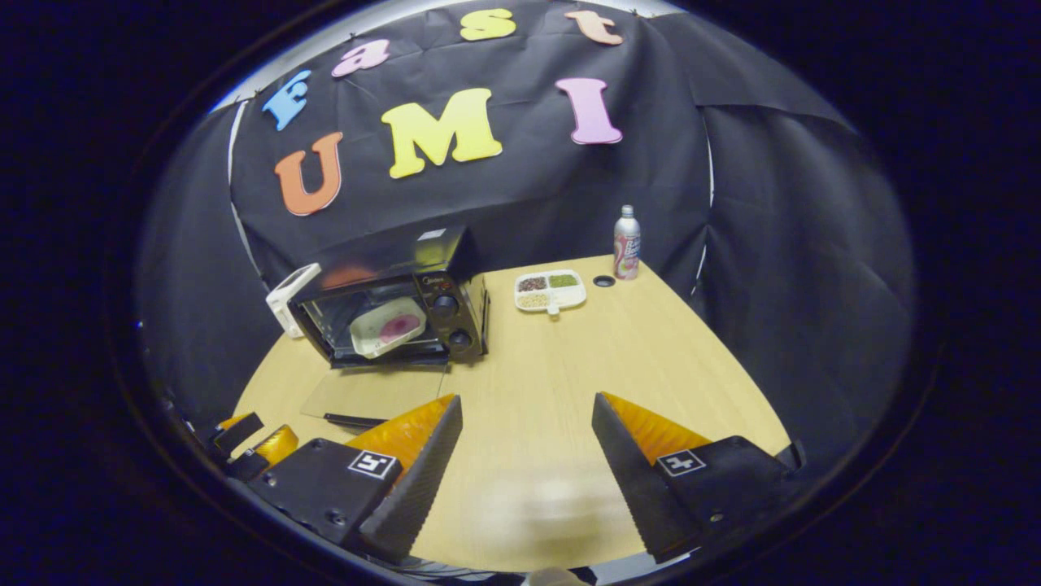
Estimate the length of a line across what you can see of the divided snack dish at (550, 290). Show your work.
Actual size ≈ 16.1 cm
Opposite edges: (514, 297), (584, 288)
Size in pixels = sqrt((584 - 514)^2 + (297 - 288)^2) = 71 px
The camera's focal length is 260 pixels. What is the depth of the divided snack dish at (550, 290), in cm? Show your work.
Depth = focal length * actual size / size in pixels = 260 * 16.1 / 71 = 59.0 cm
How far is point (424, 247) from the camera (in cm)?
43.4
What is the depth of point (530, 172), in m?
0.685
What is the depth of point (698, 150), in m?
0.621
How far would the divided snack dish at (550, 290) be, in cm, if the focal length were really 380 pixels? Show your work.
Depth = focal length * actual size / size in pixels = 380 * 16.1 / 71 = 86.2 cm
